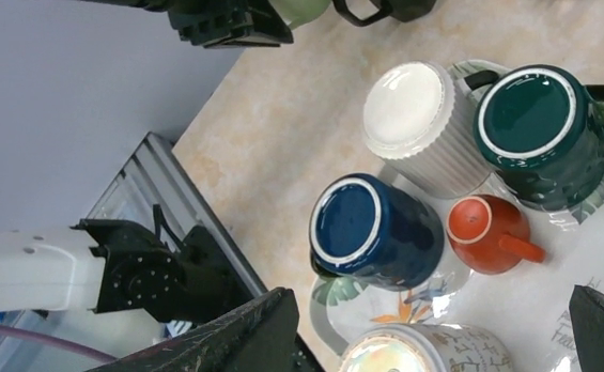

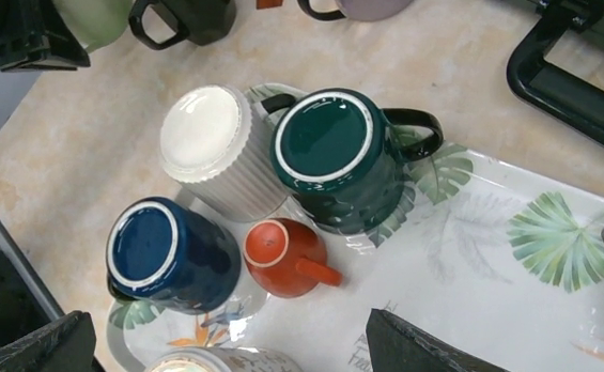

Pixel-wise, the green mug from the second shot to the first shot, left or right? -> right
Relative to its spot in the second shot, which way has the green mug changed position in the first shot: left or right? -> right
